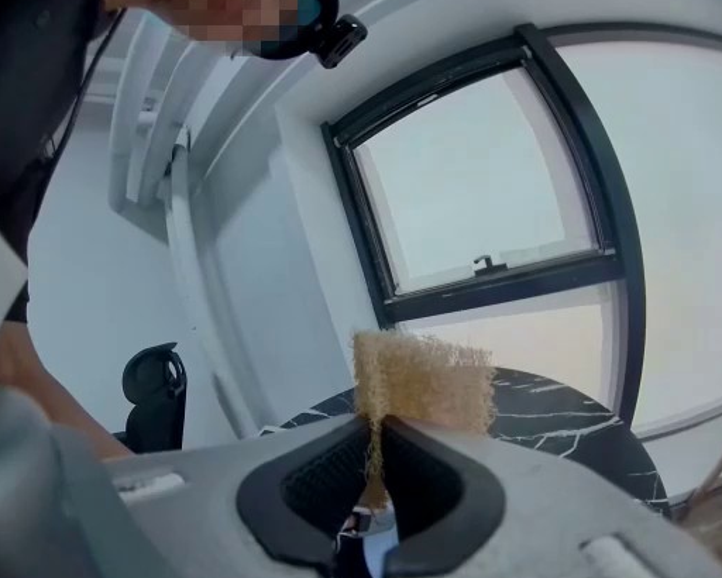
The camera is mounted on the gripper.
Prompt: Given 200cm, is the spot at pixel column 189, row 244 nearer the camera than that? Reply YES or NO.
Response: YES.

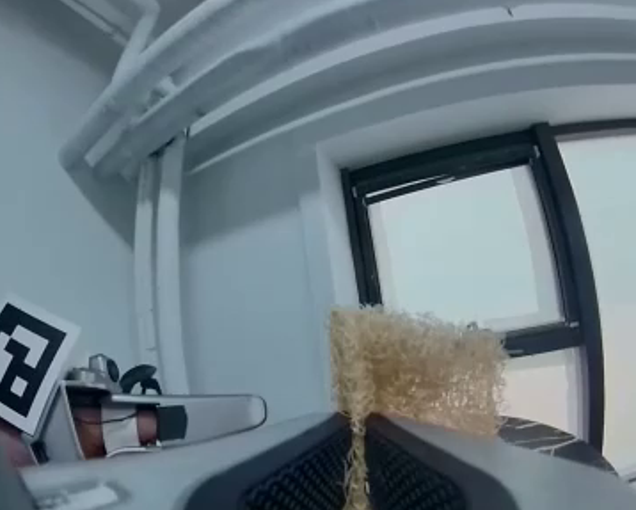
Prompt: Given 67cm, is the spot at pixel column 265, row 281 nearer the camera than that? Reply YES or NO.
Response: NO.

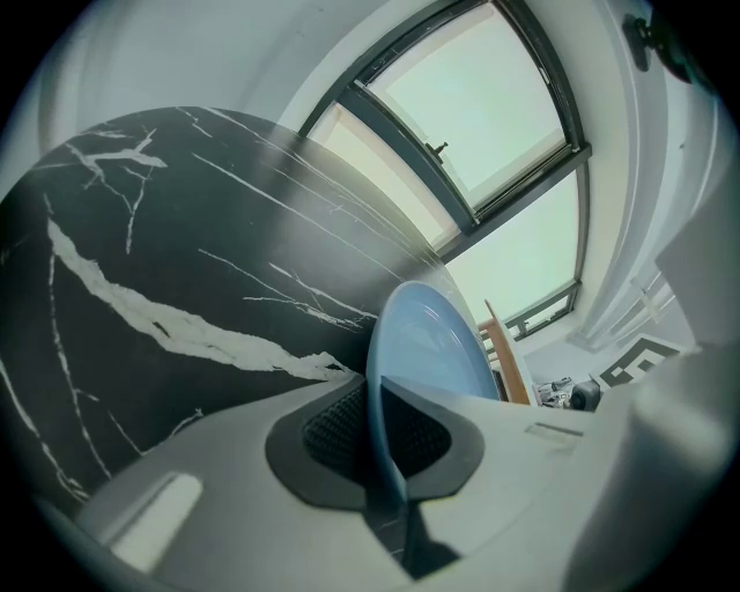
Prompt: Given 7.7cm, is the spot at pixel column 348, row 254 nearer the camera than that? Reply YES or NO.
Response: NO.

